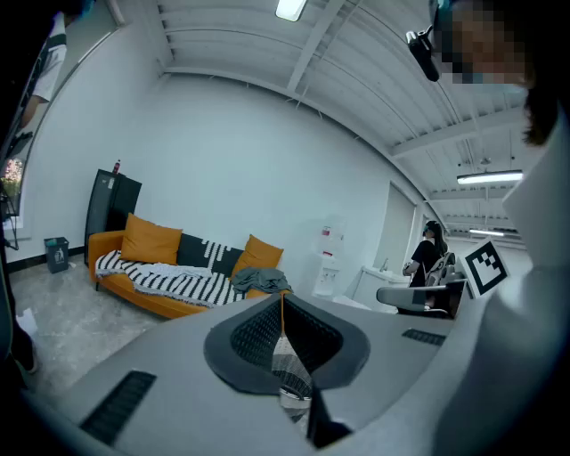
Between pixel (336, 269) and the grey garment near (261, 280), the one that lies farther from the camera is pixel (336, 269).
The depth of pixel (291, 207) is 1.52 m.
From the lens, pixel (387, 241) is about 2.22 m away.
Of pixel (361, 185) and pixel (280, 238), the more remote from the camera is pixel (361, 185).
